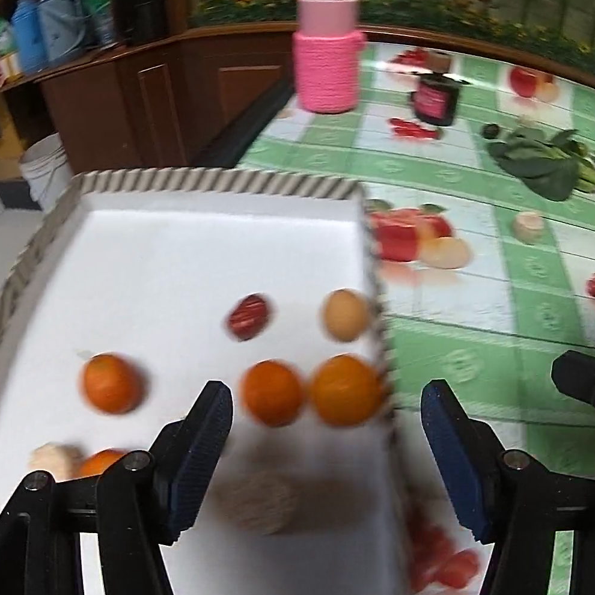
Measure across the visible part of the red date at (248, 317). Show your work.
Physical span ~ 2.6 cm
Edge pixels: (232, 334), (266, 300)
Span in the image = sqrt((266 - 232)**2 + (334 - 300)**2) = 48 px
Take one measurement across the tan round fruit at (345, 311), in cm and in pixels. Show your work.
Physical span ~ 2.8 cm
Edge pixels: (345, 289), (345, 341)
Span in the image = 341 - 289 = 52 px
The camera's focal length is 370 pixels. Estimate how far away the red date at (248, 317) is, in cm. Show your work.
Distance = focal length * physical span / span in the image = 370 * 2.6 / 48 = 20.0 cm
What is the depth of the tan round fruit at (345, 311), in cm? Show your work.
Distance = focal length * physical span / span in the image = 370 * 2.8 / 52 = 19.9 cm
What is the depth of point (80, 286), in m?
0.209
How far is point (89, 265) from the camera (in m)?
0.220
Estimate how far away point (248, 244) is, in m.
0.248
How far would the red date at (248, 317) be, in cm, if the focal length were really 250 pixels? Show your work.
Distance = focal length * physical span / span in the image = 250 * 2.6 / 48 = 13.5 cm
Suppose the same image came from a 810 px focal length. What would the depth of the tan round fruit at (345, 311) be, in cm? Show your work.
Distance = focal length * physical span / span in the image = 810 * 2.8 / 52 = 43.6 cm
